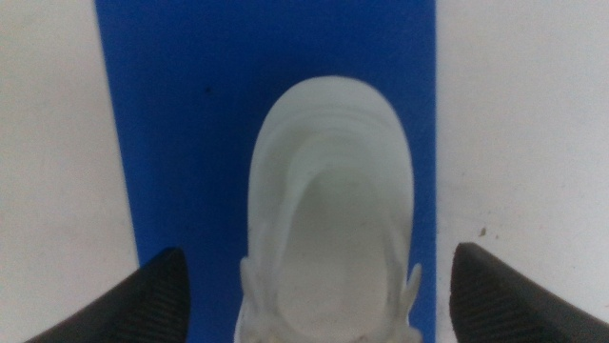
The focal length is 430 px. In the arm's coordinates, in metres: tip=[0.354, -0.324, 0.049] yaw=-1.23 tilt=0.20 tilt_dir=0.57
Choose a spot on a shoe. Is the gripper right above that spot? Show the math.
Shoe: pixel (327, 219)
Going straight down, the gripper lands at: (323, 261)
Gap right in the picture ≈ 0.002 m
Gap up in the picture ≈ 0.013 m
Picture right, in the arm's axes = (cos(yaw), sin(yaw)) = (cos(-1.23), sin(-1.23)) = (0.334, -0.942)
Picture up, in the arm's axes = (-sin(yaw), cos(yaw)) = (0.942, 0.334)
Move = gap right × picture right + gap up × picture up = 0.002 × (0.334, -0.942) + 0.013 × (0.942, 0.334) = (0.013, 0.002) m
Goal = tip + move = (0.354, -0.324) + (0.013, 0.002) = (0.367, -0.322) m
Distance to move = √(0.013² + 0.002²) = 0.013 m
Lined up (within 0.02 m)? 0.013 < 0.02, so yes
